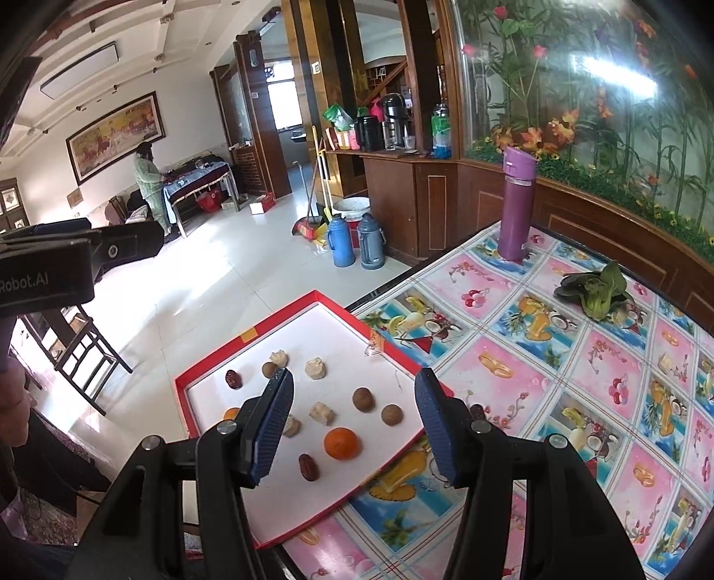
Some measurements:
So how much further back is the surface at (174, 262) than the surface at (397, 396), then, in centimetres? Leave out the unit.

220.9

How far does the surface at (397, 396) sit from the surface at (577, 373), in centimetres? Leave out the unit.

26.1

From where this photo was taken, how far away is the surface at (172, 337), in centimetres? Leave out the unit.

158.9

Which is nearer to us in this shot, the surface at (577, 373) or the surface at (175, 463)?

surface at (175, 463)

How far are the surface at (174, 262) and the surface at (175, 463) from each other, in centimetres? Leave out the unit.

313.2

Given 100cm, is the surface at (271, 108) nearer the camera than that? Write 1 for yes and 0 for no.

0

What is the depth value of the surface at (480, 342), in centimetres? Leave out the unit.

35.5

